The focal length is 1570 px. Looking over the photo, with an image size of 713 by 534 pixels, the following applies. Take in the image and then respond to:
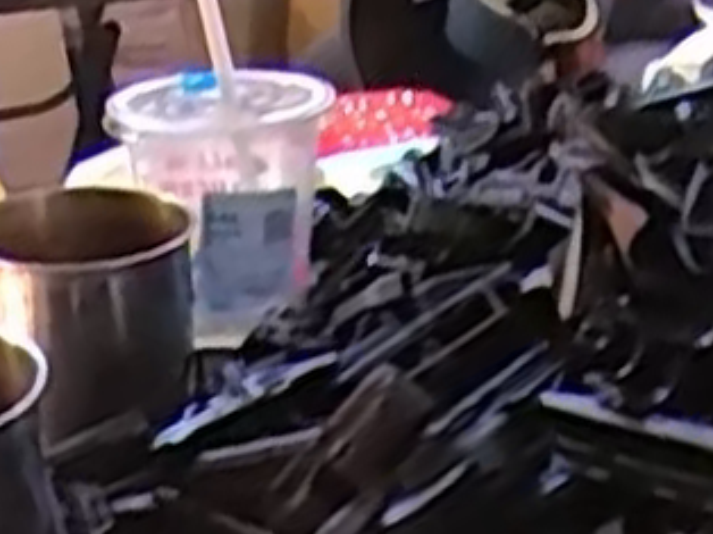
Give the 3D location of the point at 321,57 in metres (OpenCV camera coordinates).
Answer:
(-0.064, -0.381, 2.845)

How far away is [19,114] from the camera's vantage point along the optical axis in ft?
7.82

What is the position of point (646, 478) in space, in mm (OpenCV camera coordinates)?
(75, 55, 419)

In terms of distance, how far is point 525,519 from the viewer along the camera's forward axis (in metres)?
0.42

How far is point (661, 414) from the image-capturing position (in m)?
0.41

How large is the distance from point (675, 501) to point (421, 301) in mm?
144

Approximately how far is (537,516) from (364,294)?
0.583 ft

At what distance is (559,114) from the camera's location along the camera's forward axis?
0.61 meters

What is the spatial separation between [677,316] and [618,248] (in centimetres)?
3.1

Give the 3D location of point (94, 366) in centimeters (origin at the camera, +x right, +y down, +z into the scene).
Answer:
(-10.1, 3.8, 59.7)

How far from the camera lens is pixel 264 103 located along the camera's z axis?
2.145 ft

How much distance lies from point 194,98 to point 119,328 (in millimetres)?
122

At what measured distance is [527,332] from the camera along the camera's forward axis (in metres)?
0.47

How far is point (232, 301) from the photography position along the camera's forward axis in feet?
2.17

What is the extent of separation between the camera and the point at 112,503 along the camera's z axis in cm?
52.8

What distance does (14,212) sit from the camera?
2.063 ft

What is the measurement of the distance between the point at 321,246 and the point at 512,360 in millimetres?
252
